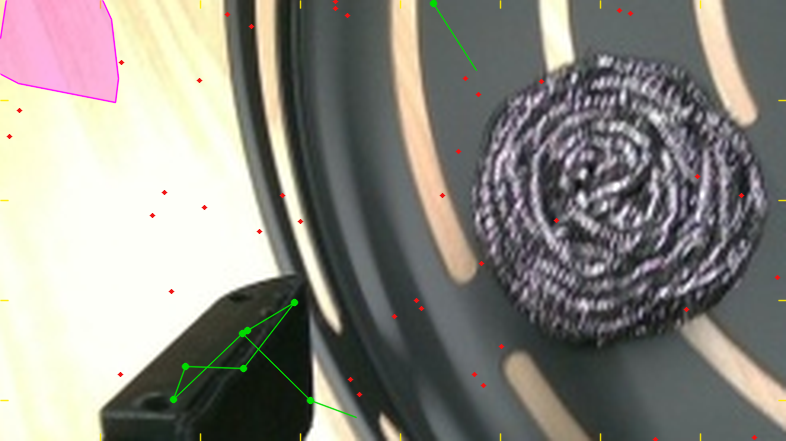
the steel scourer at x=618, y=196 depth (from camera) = 13.0 cm
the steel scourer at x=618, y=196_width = 5.5 cm
